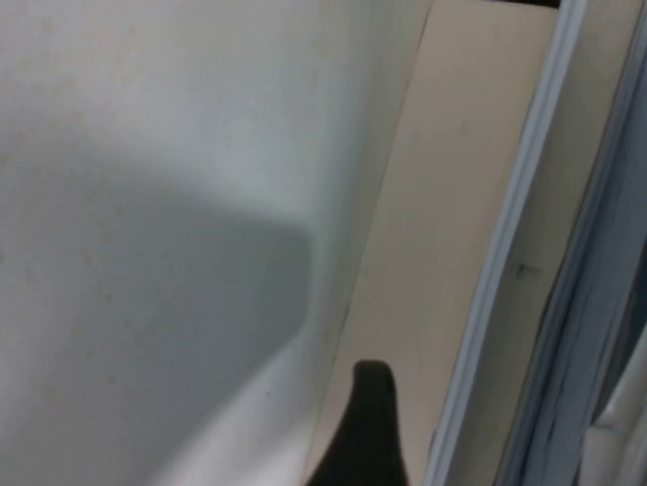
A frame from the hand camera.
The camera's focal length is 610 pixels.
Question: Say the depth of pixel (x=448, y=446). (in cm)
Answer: Roughly 17.3 centimeters.

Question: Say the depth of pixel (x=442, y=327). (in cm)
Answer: Its depth is about 17.4 centimeters.

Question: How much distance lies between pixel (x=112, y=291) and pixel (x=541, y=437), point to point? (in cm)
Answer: ~15.2 centimeters

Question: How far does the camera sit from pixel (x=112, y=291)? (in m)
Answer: 0.076 meters, roughly.

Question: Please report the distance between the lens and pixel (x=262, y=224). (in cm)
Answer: About 11.2 centimeters from the camera.

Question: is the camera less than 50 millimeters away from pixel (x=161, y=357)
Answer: No

